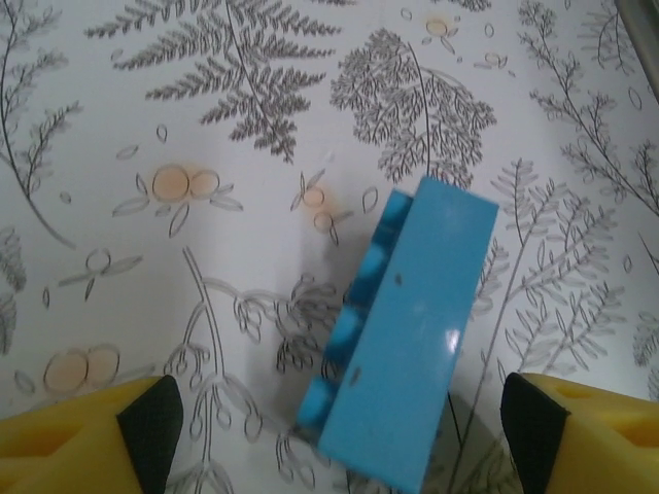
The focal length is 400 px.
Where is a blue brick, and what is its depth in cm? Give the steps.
Position in the image: (412, 329)
Endpoints: (354, 471), (436, 180)
Apparent span = √((436 - 354)² + (471 - 180)²) = 302 px
True span ≈ 6.2 cm
Distance = focal length × true span / apparent span = 400 × 6.2 / 302 = 8.2 cm
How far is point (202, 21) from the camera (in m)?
0.150
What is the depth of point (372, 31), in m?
0.157
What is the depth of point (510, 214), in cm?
12.9
